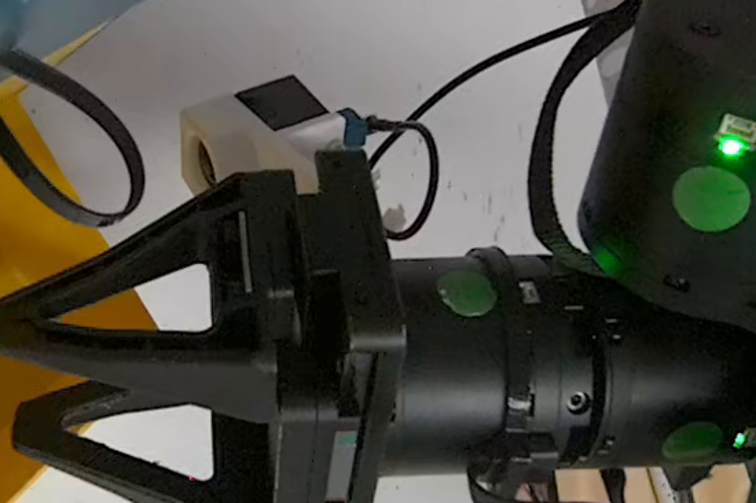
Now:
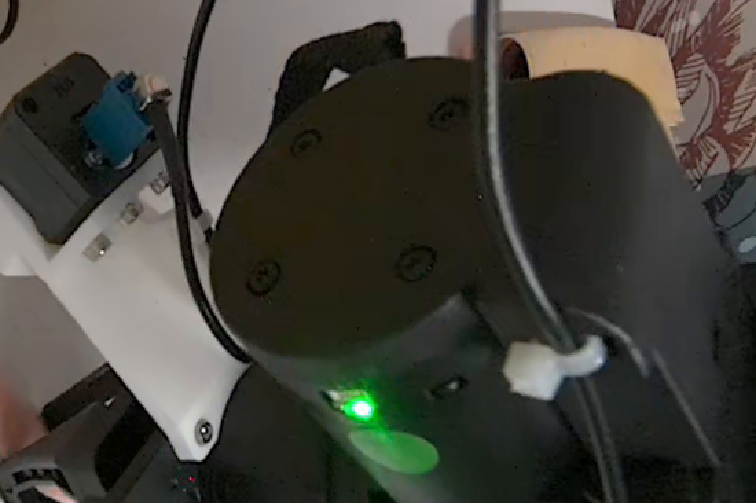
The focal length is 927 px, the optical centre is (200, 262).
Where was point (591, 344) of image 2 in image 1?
moved
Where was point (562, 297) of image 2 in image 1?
moved
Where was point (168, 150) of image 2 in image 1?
moved
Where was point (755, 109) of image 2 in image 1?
out of view
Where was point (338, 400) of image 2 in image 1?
moved
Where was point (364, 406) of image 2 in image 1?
moved
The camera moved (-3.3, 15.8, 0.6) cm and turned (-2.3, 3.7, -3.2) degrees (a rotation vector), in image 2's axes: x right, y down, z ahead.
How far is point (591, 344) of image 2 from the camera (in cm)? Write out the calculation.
In image 1: it moved, so can't triangulate
Estimated depth: about 13.2 cm
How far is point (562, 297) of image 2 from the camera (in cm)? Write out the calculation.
In image 1: it moved, so can't triangulate
Estimated depth: about 13.3 cm
